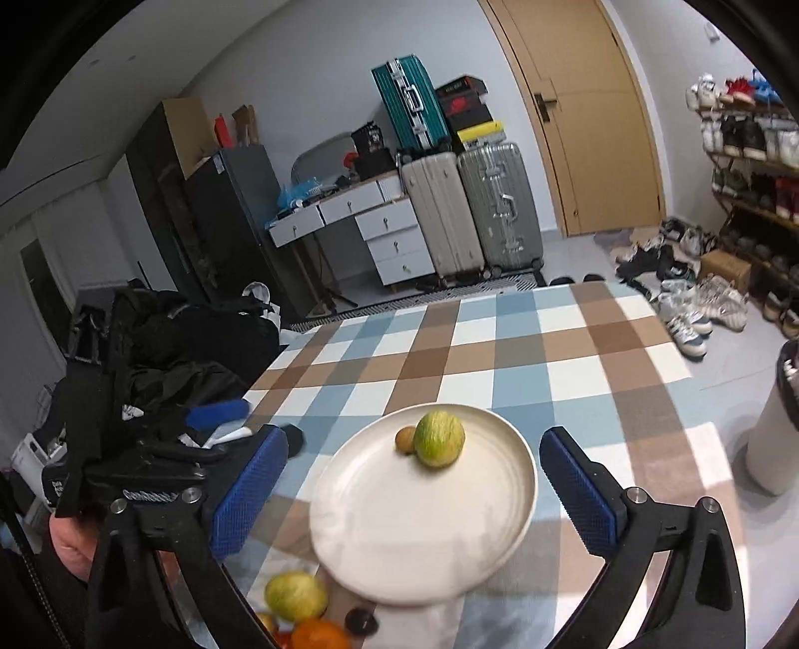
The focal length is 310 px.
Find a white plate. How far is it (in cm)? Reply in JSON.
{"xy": [394, 549], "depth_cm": 21.1}
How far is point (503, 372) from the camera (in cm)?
35.8
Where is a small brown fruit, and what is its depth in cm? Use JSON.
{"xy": [405, 439], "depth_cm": 28.5}
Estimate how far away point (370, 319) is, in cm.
61.9
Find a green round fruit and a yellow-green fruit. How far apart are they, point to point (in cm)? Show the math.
Green round fruit: pixel (439, 439), depth ≈ 25.3 cm
Yellow-green fruit: pixel (295, 596), depth ≈ 15.4 cm
Gap across the image ≈ 14.9 cm
Depth gap = 25.3 − 15.4 = 9.9 cm
Total distance = √(gap across the image² + depth gap²) = √(14.9² + 9.9²) = 17.9 cm
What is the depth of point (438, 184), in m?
1.493
